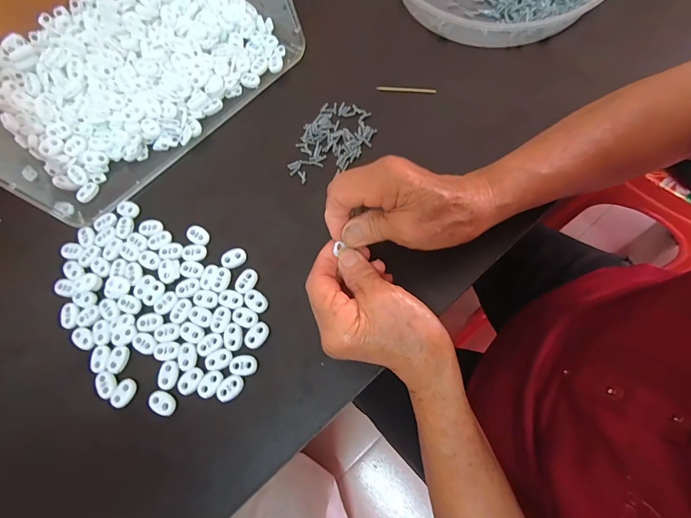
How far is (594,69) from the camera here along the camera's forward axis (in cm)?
37.4

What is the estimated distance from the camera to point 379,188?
0.238m

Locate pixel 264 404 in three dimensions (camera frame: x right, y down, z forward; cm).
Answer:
(-6.3, 11.4, 28.6)

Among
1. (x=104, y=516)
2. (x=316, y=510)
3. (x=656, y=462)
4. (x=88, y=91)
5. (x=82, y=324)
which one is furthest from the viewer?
(x=316, y=510)

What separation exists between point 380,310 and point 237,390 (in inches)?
5.61

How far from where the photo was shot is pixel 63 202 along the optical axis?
0.369 meters

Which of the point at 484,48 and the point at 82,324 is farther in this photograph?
the point at 484,48

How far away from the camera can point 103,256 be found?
34.5 centimetres

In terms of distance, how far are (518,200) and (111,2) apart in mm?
431

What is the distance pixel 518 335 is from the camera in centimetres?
42.9

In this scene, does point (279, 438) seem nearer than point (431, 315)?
No

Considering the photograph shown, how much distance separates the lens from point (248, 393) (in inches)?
11.40

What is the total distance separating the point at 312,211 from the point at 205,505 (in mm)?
245

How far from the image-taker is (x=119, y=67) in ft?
1.216

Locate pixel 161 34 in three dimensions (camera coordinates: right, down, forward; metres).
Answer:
(-0.192, -0.233, 0.381)

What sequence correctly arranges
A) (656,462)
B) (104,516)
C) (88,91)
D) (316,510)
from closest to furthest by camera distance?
(656,462) < (104,516) < (88,91) < (316,510)

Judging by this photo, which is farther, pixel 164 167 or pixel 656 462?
pixel 164 167

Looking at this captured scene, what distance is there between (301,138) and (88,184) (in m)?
0.218

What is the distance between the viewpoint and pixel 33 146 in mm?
355

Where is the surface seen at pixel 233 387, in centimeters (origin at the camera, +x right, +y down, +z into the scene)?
(-9.0, 10.2, 29.2)

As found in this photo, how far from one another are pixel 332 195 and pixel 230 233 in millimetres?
128

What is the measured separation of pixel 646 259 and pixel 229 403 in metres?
1.158

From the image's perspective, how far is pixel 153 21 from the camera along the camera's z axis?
0.379 meters
